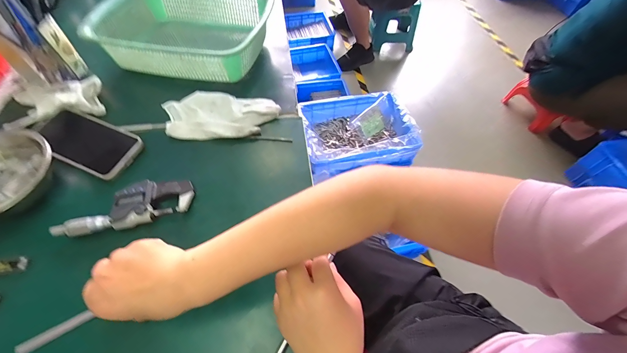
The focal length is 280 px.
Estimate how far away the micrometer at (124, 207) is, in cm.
35.2
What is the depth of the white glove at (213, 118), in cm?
43.9
